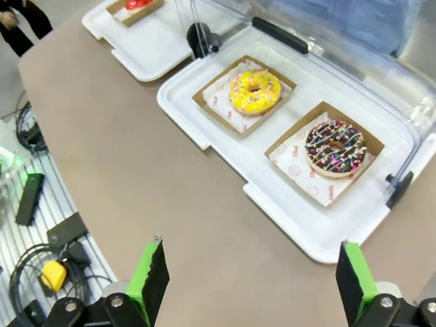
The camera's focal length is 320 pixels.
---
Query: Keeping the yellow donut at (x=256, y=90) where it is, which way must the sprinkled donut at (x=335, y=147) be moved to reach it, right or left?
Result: Left.
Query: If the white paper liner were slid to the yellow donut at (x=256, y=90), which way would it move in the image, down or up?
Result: Up.
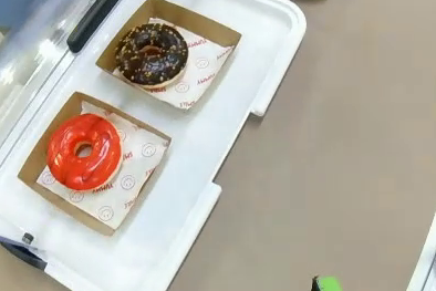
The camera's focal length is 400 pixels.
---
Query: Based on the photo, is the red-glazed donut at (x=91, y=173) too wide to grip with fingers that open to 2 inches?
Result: Yes.
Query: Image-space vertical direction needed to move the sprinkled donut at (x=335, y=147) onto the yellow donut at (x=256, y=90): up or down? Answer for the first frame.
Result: Up.
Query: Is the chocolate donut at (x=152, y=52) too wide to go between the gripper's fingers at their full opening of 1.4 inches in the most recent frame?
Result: Yes.
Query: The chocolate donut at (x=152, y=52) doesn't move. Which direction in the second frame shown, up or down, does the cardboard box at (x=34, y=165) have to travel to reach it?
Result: Up.
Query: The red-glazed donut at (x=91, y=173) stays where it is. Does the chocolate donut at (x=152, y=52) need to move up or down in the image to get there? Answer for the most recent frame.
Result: Down.
